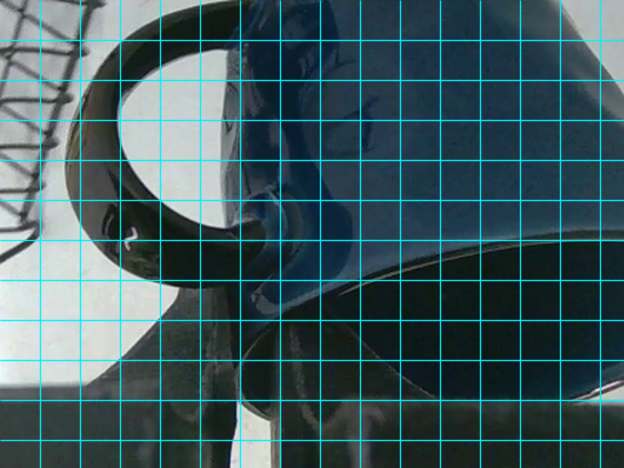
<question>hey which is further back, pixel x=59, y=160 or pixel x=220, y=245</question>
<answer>pixel x=59, y=160</answer>
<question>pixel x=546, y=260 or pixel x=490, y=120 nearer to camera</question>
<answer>pixel x=490, y=120</answer>
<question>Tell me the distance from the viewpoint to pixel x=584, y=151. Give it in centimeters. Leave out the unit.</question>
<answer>10.5</answer>
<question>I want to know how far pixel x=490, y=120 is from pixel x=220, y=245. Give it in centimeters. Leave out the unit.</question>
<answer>4.8</answer>
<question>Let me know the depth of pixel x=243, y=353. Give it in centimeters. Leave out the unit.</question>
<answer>10.0</answer>
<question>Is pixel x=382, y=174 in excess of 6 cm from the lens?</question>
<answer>Yes.</answer>
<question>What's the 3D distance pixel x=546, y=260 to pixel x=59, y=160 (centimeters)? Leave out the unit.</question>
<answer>28.9</answer>
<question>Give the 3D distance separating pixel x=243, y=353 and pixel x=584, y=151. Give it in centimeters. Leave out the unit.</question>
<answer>6.2</answer>
